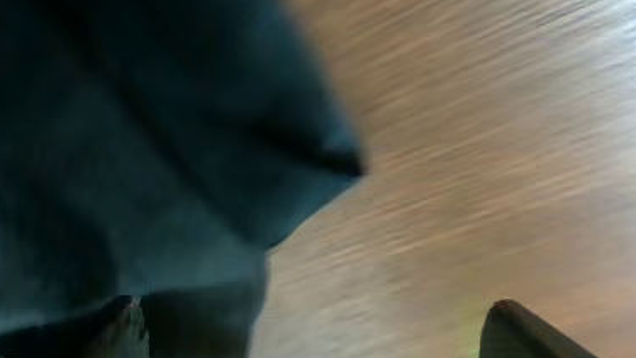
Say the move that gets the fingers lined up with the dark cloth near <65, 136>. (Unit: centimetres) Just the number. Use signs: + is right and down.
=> (-5.5, -1.8)
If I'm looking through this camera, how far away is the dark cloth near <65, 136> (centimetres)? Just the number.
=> 12.1
